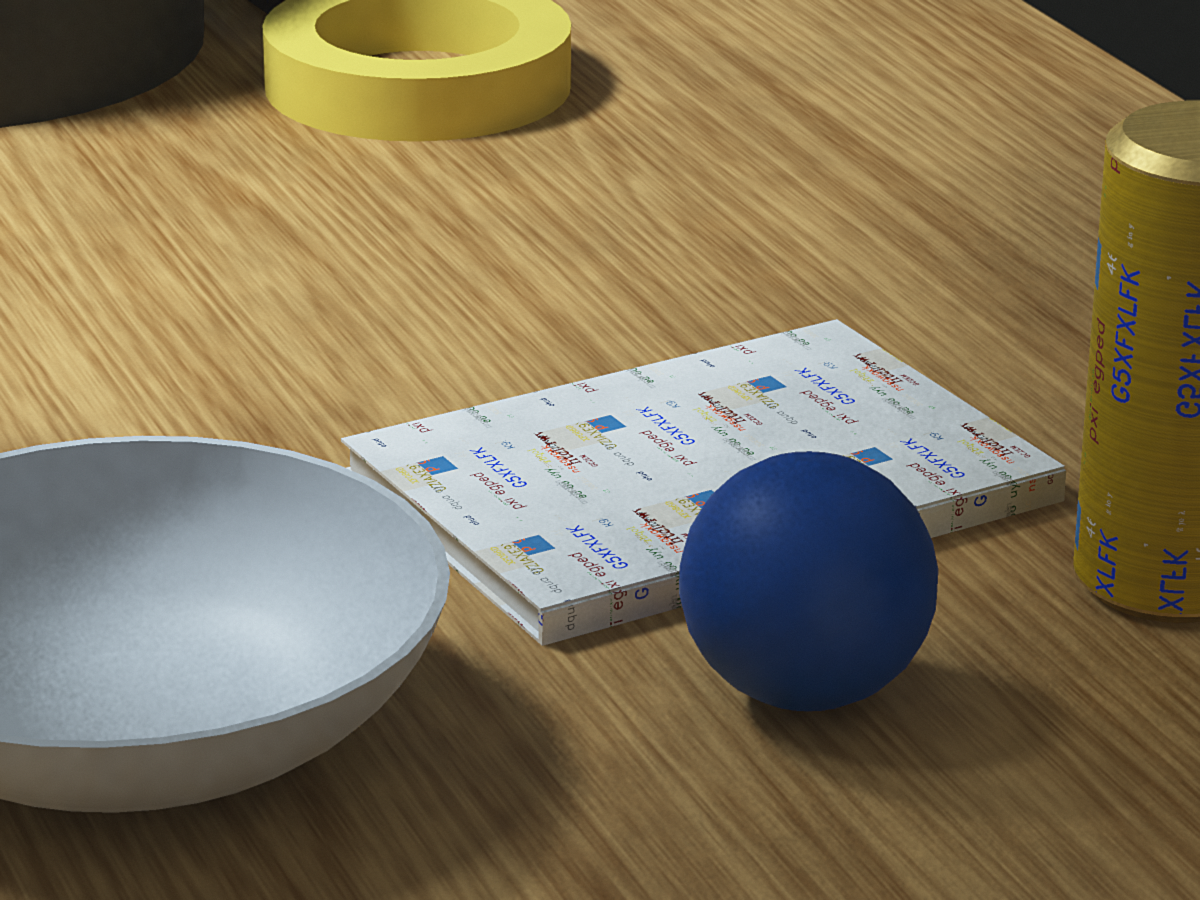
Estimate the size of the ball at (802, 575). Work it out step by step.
Physical size ≈ 6.5 cm
Edge pixels: (721, 485), (894, 676)
Size in the image = √((894 - 721)² + (676 - 485)²) = 258 px
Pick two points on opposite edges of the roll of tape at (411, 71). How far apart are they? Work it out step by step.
Physical size ≈ 11.2 cm
Edge pixels: (264, 71), (570, 71)
Size in the image = 570 - 264 = 306 px
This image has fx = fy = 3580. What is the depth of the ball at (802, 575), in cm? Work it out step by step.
Distance = focal length × physical size / size in the image = 3580 × 6.5 / 258 = 90.2 cm
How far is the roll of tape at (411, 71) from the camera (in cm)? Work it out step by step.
Distance = focal length × physical size / size in the image = 3580 × 11.2 / 306 = 131.0 cm
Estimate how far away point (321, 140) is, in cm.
128.9
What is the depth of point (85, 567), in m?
0.963
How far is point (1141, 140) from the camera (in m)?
0.928
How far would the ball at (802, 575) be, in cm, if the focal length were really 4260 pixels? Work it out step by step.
Distance = focal length × physical size / size in the image = 4260 × 6.5 / 258 = 107.3 cm
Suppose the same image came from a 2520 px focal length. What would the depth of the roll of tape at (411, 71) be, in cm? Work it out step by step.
Distance = focal length × physical size / size in the image = 2520 × 11.2 / 306 = 92.2 cm
